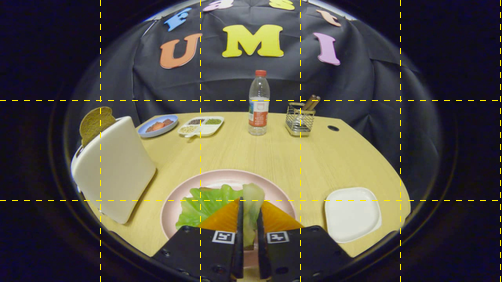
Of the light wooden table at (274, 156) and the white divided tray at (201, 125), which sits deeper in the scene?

The white divided tray

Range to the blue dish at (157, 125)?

16.7 inches

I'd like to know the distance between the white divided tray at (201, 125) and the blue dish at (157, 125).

8.8 inches

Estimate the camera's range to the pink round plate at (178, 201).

6.6 inches

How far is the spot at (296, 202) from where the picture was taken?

7.9 inches

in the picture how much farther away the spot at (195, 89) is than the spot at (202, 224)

22.3 inches

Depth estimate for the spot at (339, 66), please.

20.5 inches

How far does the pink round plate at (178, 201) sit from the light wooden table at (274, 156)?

9.9 inches

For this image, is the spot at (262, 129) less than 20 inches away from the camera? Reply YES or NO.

YES

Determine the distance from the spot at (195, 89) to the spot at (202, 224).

31.2 inches

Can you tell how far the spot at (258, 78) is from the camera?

12.6 inches

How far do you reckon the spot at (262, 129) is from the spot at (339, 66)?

30.2 inches

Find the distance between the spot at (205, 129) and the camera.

16.4 inches

